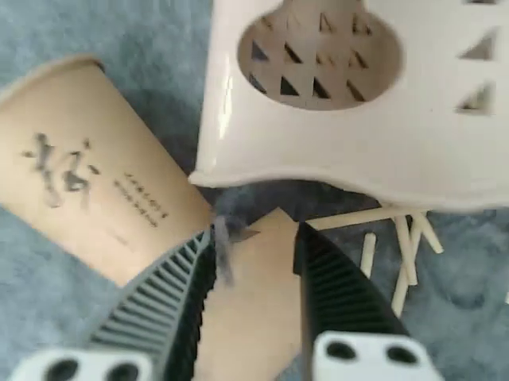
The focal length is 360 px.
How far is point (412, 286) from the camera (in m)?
0.193
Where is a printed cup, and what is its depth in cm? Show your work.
Location: (89, 178)
Edge pixels: (24, 220), (146, 127)
Size in the image = √((146 - 24)² + (220 - 127)²) = 153 px
Actual size ≈ 6.1 cm
Depth = focal length · actual size / size in the image = 360 · 6.1 / 153 = 14.4 cm
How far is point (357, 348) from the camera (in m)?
0.073
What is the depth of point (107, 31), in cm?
18.8
